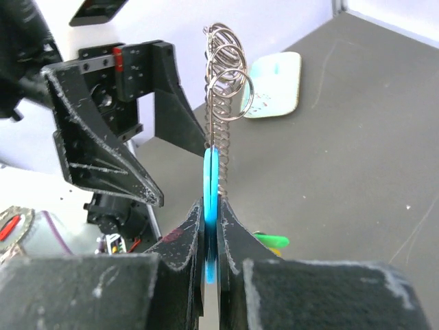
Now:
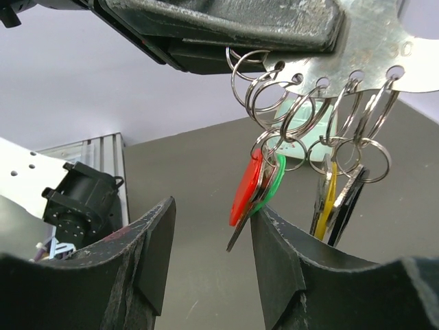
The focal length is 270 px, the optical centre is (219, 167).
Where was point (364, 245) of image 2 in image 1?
[327, 176]
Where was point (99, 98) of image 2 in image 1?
hidden
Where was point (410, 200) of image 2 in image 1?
[368, 124]
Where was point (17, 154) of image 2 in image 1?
[58, 189]
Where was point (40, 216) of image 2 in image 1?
[85, 221]
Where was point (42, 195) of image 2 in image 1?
[84, 208]
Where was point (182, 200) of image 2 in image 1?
[186, 179]
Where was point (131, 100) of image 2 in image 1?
hidden
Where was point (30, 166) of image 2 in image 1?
[70, 190]
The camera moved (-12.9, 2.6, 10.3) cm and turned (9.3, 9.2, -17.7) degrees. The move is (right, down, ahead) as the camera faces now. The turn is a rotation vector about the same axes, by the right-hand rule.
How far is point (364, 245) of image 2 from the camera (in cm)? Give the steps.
In image 1: (327, 176)
Lens distortion: small
Without the rotation = (327, 176) rotated by (-9.3, -9.2, 17.7) degrees = (268, 244)
Parallax in x = 268 - 364 = -96 px
Pixels from centre = 268 - 219 = 49 px
Depth = (focal length * move right - pixels from centre * move ahead) / parallax = (270 * (-12.9) - 49 * 10.3) / (-96) = (-3483 - 504.7) / (-96) = -3987.7 / (-96) = 41.5 cm
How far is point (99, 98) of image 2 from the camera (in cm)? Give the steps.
In image 1: hidden, so can't triangulate
Depth by eye ~ 59.1 cm
